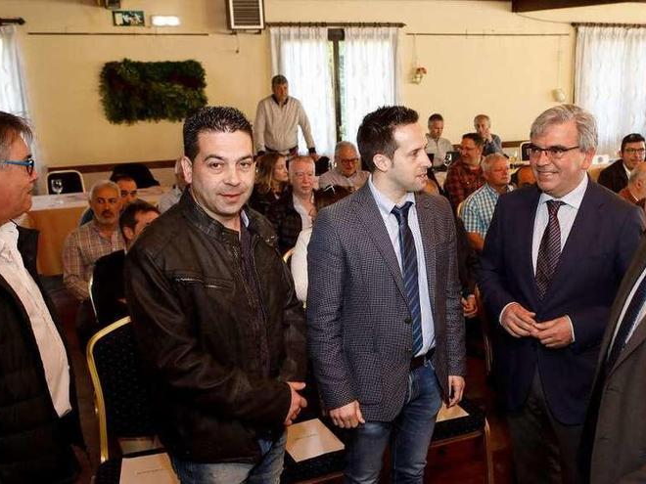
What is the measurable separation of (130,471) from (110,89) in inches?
281

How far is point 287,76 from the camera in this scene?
29.6ft

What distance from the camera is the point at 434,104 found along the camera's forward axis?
993 cm

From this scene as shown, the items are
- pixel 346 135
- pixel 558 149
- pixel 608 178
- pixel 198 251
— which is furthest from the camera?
pixel 346 135

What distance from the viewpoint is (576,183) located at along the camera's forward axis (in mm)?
2096

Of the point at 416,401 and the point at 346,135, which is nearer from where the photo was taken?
the point at 416,401

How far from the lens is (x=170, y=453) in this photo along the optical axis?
1714 millimetres

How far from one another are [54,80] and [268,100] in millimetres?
2911

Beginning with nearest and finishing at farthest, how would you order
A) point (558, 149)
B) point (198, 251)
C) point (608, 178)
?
point (198, 251), point (558, 149), point (608, 178)

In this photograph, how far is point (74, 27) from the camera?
26.7ft

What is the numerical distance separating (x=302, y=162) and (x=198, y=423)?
2.97m

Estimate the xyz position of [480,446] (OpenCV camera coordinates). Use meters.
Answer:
(0.81, 1.06, 3.07)

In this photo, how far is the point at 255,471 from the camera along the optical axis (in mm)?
1856

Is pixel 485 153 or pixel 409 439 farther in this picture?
pixel 485 153

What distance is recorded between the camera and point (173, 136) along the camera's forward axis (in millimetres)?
8767

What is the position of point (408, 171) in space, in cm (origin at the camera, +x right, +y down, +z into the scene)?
(28, -23, 192)

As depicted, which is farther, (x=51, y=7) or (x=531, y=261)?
(x=51, y=7)

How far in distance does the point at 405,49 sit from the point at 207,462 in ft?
29.3

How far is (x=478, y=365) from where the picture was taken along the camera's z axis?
14.0 feet

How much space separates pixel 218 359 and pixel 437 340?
80 cm

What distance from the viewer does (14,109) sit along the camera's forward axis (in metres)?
8.14

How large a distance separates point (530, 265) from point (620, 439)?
764 millimetres

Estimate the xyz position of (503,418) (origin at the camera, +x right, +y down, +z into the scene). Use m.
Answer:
(1.06, 1.04, 3.48)
